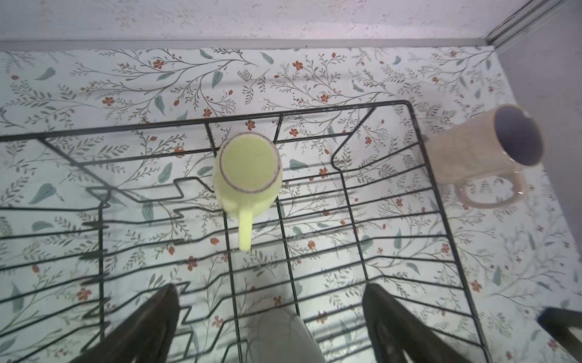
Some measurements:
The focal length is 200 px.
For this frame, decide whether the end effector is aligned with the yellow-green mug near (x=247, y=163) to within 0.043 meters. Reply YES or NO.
YES
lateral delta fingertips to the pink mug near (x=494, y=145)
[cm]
It's 28.3 centimeters to the right.
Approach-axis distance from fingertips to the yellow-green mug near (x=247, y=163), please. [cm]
Still 10.7 centimeters.
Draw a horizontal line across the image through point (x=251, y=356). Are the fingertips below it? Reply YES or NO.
NO.
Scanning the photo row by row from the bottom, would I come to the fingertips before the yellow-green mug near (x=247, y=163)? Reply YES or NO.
YES.
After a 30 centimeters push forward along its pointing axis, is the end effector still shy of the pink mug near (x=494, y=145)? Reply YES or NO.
NO
